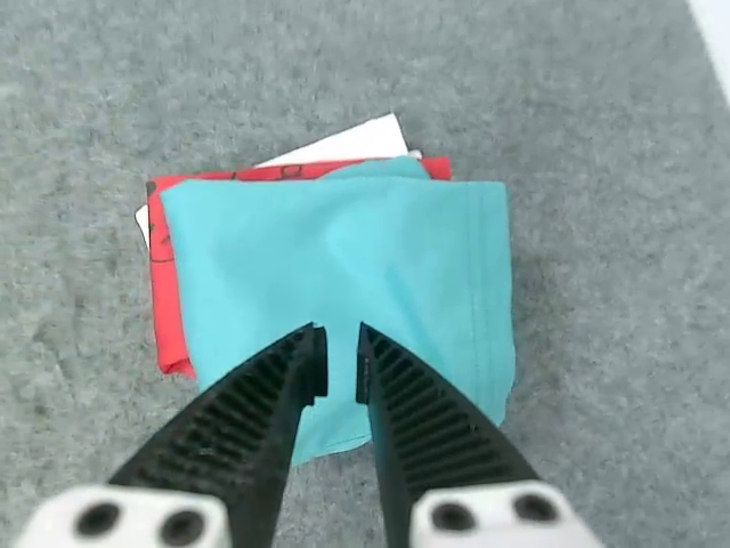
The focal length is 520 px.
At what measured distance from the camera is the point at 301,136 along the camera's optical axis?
0.329 metres

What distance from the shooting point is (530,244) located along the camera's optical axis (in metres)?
0.331

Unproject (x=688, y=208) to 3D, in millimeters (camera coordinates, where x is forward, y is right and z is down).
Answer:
(343, 218, -39)

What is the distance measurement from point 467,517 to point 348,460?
0.239 metres

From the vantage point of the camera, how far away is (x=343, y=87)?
1.103 feet

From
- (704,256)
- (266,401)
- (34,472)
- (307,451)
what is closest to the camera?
(266,401)

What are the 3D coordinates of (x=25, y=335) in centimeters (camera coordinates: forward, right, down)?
(29.6, -18.9, 3.9)

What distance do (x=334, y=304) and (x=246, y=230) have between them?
5.5 cm

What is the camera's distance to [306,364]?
0.120 metres

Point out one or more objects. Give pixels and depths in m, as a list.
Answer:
- teal shirt (341,275): 0.250 m

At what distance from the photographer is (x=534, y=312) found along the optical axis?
32.4 centimetres

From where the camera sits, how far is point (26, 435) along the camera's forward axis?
0.944 feet

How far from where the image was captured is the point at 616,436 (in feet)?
1.035

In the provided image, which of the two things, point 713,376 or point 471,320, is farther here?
point 713,376

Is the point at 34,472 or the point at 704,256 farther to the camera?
the point at 704,256

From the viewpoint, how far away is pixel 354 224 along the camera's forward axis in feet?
0.814

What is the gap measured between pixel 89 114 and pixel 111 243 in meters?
0.083

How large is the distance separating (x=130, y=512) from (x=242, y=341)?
16.8cm
